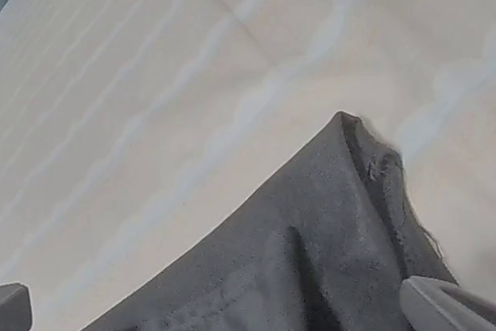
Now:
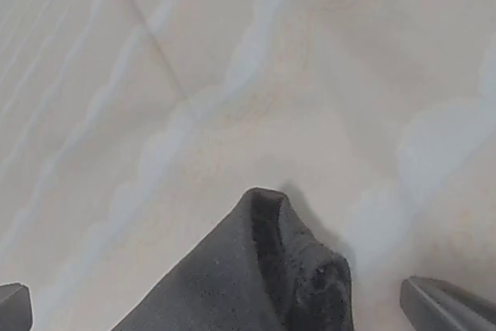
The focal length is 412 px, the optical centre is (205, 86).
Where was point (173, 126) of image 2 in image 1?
[265, 84]
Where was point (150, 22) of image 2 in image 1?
[238, 12]
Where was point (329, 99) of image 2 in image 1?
[387, 62]
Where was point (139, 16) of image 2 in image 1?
[226, 7]
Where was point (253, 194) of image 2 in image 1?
[340, 115]
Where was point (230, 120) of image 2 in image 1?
[313, 77]
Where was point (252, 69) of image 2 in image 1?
[330, 44]
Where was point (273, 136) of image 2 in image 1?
[347, 86]
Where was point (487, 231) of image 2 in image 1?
[486, 131]
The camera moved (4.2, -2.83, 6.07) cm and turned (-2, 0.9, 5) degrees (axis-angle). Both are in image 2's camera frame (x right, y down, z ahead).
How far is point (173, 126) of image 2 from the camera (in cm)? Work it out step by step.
Match in image 1: (265, 84)
Lens distortion: small
With the camera's turn undone = (265, 84) rotated by (2, -0.9, -5) degrees = (257, 65)
Disparity in x = 257 - 173 = 84 px
Pixels from centre = 257 - 205 = 52 px
Depth = (focal length * move right - pixels from centre * move ahead) / disparity = (412 * 4.2 - 52 * 6.07) / 84 = (1730.4 - 315.64) / 84 = 1414.76 / 84 = 16.8 cm
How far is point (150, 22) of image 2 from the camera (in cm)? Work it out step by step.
Match in image 1: (238, 12)
Lens distortion: small
With the camera's turn undone = (238, 12) rotated by (2, -0.9, -5) degrees = (224, -5)
Disparity in x = 224 - 150 = 74 px
Pixels from centre = 224 - 205 = 19 px
Depth = (focal length * move right - pixels from centre * move ahead) / disparity = (412 * 4.2 - 19 * 6.07) / 74 = (1730.4 - 115.33) / 74 = 1615.07 / 74 = 21.8 cm
